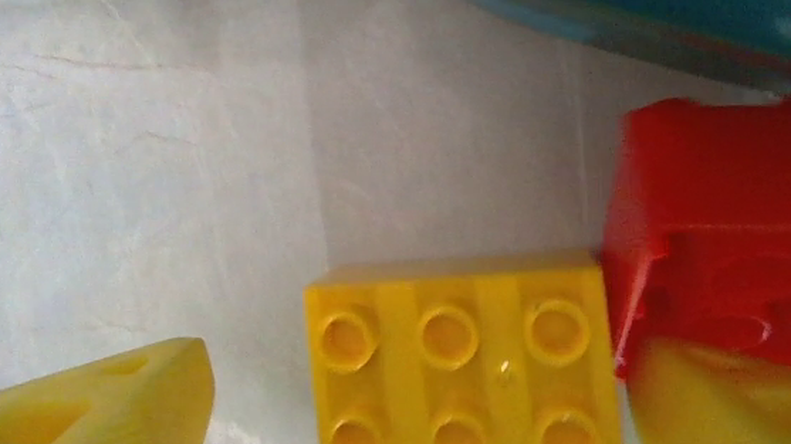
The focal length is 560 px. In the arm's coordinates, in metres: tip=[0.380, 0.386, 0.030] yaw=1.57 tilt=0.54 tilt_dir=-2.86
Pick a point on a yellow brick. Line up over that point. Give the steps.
Yellow brick: pixel (462, 383)
Going straight down, the gripper lands at: (418, 365)
Gap right in the image ≈ 0.007 m
Gap up in the image ≈ 0.000 m
Image right, in the arm's axes = (cos(yaw), sin(yaw)) = (cos(1.57), sin(1.57)) = (0.001, 1.000)
Image up, in the arm's axes = (-sin(yaw), cos(yaw)) = (-1.000, 0.001)
Move = gap right × image right + gap up × image up = 0.007 × (0.001, 1.000) + 0.000 × (-1.000, 0.001) = (0.000, 0.007) m
New position = tip + move = (0.380, 0.386) + (0.000, 0.007) = (0.380, 0.393) m
Distance to move = √(0.000² + 0.007²) = 0.007 m
Already lined up (within 0.02 m)? 0.007 < 0.02, so yes
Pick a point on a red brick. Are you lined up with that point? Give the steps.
Red brick: pixel (736, 231)
Going straight down, the gripper lands at: (418, 365)
Gap right in the image ≈ 0.046 m
Gap up in the image ≈ 0.023 m
Image right, in the arm's axes = (cos(yaw), sin(yaw)) = (cos(1.57), sin(1.57)) = (0.001, 1.000)
Image up, in the arm's axes = (-sin(yaw), cos(yaw)) = (-1.000, 0.001)
Move = gap right × image right + gap up × image up = 0.046 × (0.001, 1.000) + 0.023 × (-1.000, 0.001) = (-0.023, 0.046) m
New position = tip + move = (0.380, 0.386) + (-0.023, 0.046) = (0.357, 0.432) m
Distance to move = √((-0.023)² + 0.046²) = 0.051 m
Lined up (within 0.02 m)? 0.051 ≥ 0.02, so no
